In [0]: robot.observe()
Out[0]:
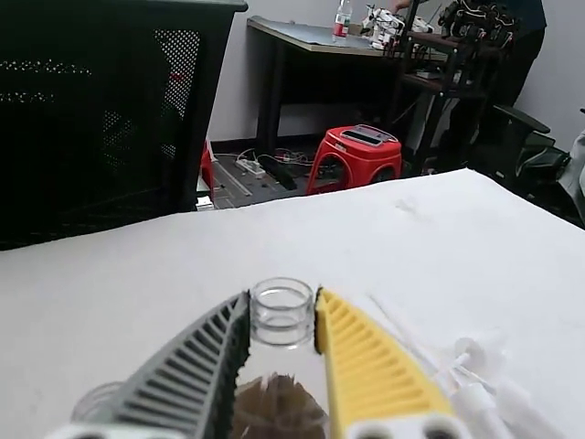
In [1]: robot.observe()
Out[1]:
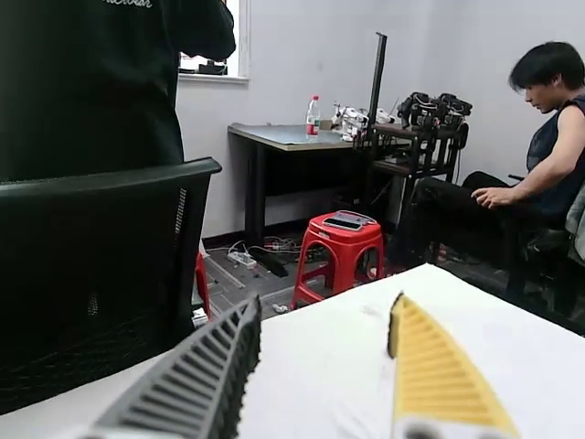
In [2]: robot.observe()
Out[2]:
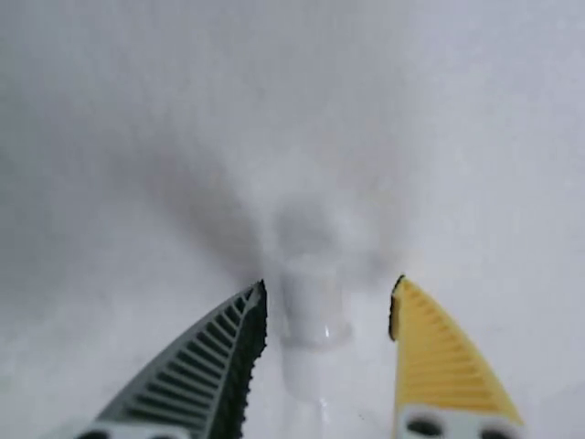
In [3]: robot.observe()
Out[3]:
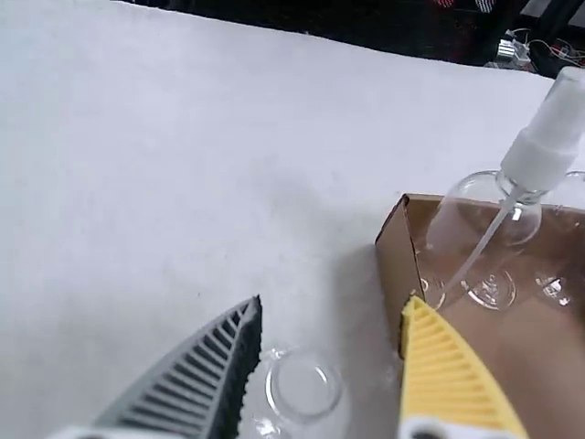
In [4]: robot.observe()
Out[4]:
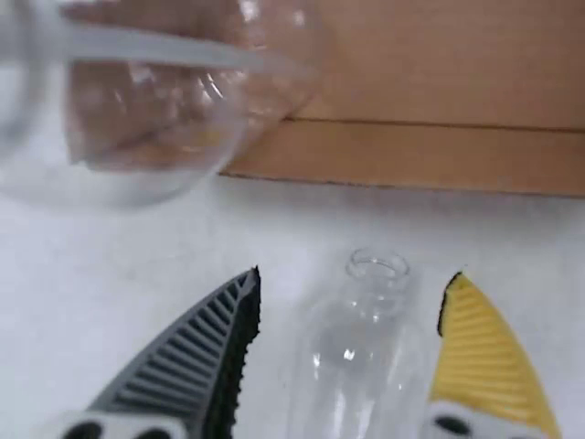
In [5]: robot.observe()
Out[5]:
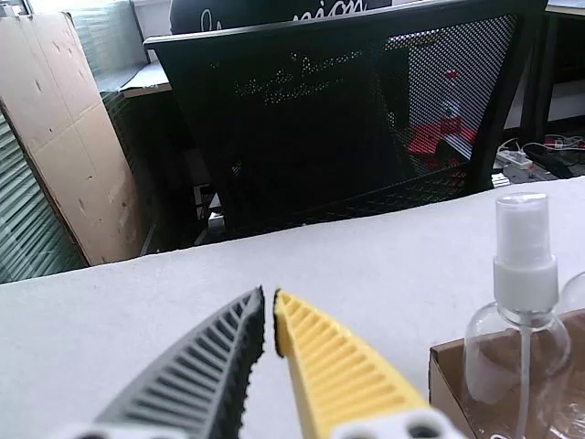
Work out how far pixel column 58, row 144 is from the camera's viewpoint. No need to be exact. About 0.87 metres.
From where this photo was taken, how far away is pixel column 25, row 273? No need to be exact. About 0.82 metres.
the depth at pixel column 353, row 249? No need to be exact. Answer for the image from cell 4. About 0.15 metres.
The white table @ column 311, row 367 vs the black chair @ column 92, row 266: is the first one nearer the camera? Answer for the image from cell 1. Yes.
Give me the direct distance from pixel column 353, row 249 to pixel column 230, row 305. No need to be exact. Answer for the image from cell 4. About 0.06 metres.
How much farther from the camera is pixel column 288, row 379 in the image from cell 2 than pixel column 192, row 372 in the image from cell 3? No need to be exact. 0.07 metres.
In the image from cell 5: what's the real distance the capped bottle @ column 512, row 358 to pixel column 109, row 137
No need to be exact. About 1.13 metres.
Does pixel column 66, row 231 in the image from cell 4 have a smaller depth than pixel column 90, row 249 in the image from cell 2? No.
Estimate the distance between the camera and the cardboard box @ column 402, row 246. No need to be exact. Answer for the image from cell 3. About 0.22 metres.
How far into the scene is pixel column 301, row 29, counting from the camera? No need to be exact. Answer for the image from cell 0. About 1.82 metres.
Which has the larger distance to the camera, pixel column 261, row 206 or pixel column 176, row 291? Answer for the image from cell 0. Pixel column 261, row 206.
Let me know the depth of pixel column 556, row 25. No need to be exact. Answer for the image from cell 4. About 0.12 metres.
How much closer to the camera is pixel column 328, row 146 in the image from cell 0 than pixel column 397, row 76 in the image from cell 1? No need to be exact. 0.95 metres.
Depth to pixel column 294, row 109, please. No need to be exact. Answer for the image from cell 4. About 0.14 metres.
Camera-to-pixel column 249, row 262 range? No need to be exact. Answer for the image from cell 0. About 0.32 metres.
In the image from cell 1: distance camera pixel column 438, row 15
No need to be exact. About 2.37 metres.
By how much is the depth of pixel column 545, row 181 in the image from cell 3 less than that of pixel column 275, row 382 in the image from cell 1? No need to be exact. 0.23 metres.
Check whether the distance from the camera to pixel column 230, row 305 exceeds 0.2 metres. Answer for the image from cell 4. No.
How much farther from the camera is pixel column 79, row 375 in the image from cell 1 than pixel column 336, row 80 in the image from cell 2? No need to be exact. 0.41 metres.
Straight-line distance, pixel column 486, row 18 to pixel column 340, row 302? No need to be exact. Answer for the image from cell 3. About 0.51 metres.
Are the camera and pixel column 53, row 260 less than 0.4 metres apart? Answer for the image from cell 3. Yes.
